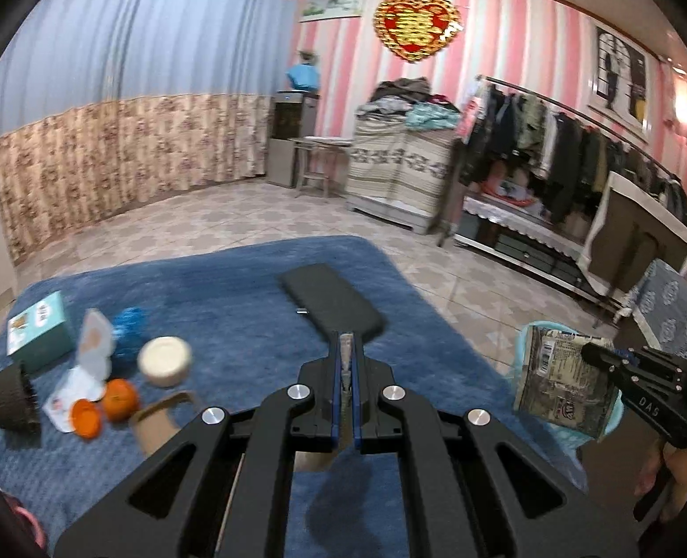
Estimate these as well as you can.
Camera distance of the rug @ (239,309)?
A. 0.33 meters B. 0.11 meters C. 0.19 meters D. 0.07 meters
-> A.
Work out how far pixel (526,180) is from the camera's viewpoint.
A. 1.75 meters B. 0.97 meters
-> A.
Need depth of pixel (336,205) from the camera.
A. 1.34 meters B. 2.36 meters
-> B.
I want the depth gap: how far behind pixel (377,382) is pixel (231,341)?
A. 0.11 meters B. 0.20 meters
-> B.
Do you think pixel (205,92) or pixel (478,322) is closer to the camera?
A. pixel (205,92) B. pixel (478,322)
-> B.
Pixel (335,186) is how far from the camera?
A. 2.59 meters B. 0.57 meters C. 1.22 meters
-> A.
